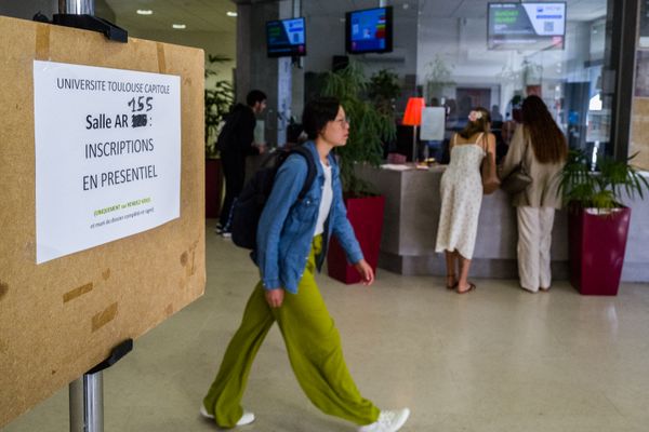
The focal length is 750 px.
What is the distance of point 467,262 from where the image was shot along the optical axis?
20.0 ft

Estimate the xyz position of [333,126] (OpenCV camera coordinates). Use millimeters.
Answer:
(39, -379, 3203)

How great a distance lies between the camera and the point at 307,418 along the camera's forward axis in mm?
3514

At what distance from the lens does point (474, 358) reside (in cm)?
442

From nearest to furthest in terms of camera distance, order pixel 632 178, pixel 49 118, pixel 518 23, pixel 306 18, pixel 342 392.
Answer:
1. pixel 49 118
2. pixel 342 392
3. pixel 632 178
4. pixel 518 23
5. pixel 306 18

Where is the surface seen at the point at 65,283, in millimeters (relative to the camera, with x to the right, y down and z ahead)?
(-361, 94, 1049)

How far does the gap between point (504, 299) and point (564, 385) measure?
192 cm

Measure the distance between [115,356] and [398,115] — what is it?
8.10m

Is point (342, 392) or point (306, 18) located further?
point (306, 18)

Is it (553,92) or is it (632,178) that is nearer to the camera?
(632,178)

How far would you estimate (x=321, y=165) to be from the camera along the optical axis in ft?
10.2

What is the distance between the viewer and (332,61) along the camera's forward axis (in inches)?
394

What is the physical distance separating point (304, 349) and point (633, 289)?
13.7ft

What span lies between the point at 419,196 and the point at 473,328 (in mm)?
1850

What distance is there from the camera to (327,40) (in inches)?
393

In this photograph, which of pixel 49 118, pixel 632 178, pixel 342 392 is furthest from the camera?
pixel 632 178

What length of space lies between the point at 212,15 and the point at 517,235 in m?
9.08

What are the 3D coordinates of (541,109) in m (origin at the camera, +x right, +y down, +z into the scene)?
(1.74, -0.85, 6.04)

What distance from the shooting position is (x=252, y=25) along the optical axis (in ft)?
35.0

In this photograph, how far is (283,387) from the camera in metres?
3.89

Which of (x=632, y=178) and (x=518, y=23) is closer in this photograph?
(x=632, y=178)

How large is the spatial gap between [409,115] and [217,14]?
7337mm

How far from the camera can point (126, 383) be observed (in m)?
3.87
